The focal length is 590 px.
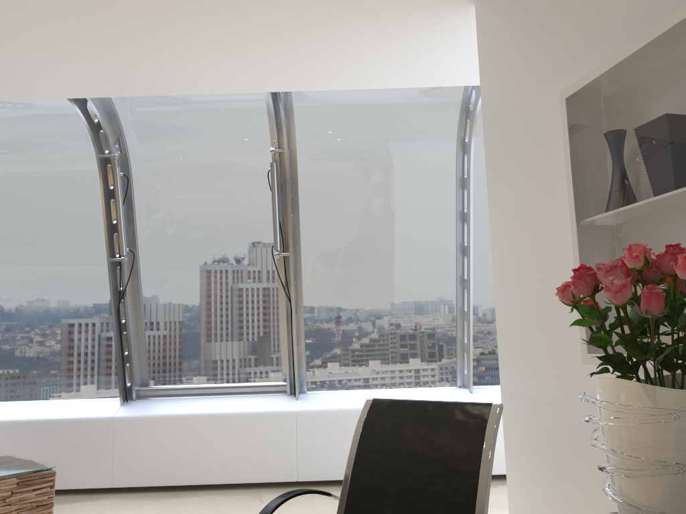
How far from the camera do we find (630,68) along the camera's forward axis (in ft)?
5.60

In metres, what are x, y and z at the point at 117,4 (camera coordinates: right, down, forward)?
(-1.12, -1.25, 2.95)

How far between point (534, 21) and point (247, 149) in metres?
3.12

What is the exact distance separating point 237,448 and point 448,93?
342 cm

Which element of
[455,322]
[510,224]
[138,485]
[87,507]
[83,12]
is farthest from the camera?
[455,322]

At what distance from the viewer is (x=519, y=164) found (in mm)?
2633

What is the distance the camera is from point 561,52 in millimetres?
2327

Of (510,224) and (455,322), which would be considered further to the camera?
(455,322)

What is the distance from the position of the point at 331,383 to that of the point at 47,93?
3334 millimetres

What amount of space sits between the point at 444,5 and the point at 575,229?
64.7 inches

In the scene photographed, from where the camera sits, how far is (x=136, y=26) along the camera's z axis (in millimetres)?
3157

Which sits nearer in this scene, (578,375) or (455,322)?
(578,375)

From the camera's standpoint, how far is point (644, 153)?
166 centimetres

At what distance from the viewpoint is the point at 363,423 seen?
2.55 m

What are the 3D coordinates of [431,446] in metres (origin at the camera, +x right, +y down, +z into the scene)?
(0.34, 0.74, 2.31)

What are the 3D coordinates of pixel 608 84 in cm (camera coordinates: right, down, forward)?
(81, -52, 180)

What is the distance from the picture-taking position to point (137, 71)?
368cm

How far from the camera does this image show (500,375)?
2799mm

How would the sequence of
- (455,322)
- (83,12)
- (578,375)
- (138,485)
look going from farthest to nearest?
1. (455,322)
2. (138,485)
3. (83,12)
4. (578,375)

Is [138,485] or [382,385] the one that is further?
[382,385]

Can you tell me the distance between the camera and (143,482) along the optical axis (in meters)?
4.93

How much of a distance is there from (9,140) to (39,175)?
1.18 ft

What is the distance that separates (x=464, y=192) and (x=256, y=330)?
225cm
